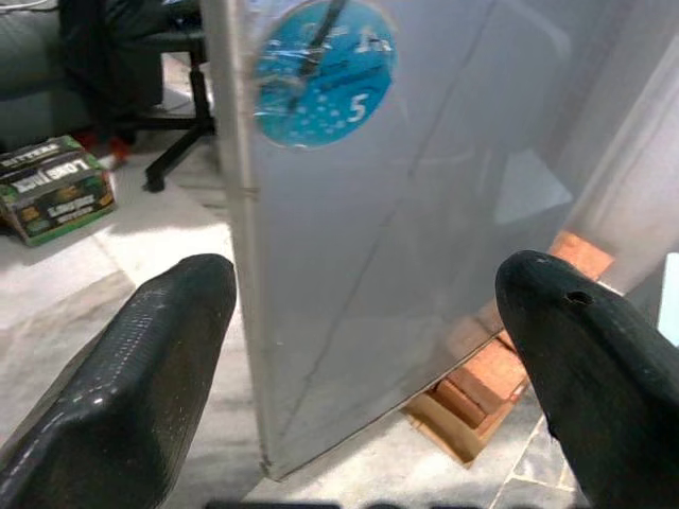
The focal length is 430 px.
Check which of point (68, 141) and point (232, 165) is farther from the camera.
Farther: point (68, 141)
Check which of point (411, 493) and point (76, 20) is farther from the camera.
Farther: point (76, 20)
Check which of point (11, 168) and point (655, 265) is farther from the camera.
Farther: point (11, 168)
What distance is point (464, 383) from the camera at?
Depth: 28.5 inches.
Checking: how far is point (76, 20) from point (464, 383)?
roughly 42.8 inches
